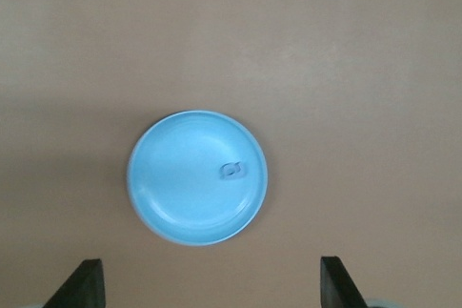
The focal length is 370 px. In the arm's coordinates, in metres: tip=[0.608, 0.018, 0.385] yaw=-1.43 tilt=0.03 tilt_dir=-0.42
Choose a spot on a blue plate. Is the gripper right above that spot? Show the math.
Blue plate: pixel (168, 194)
Going straight down, the gripper lands at: (223, 146)
Offset right in the picture ~ -0.084 m
Offset up in the picture ~ -0.070 m
Picture right, in the arm's axes = (cos(yaw), sin(yaw)) = (cos(-1.43), sin(-1.43)) = (0.140, -0.990)
Picture up, in the arm's axes = (-sin(yaw), cos(yaw)) = (0.990, 0.140)
Move = offset right * picture right + offset up * picture up = -0.084 * (0.140, -0.990) + (-0.070) * (0.990, 0.140) = (-0.081, 0.073) m
Target = tip + move = (0.608, 0.018) + (-0.081, 0.073) = (0.527, 0.091) m
Length of the move = sqrt((-0.081)**2 + 0.073**2) = 0.109 m
Lined up (within 0.02 m)? 0.109 >= 0.02, so no
